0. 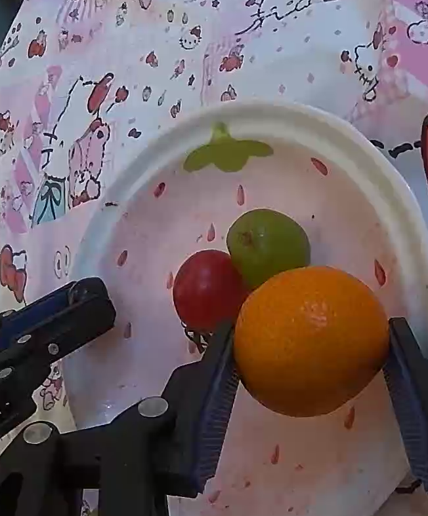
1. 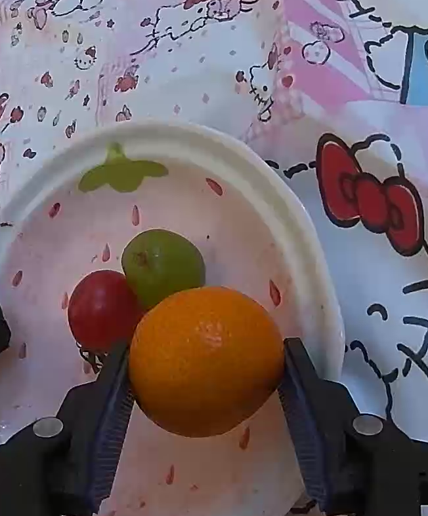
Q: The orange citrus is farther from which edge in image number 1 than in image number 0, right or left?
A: right
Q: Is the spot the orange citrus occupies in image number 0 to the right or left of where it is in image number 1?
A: right
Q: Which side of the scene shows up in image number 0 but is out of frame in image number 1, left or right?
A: left
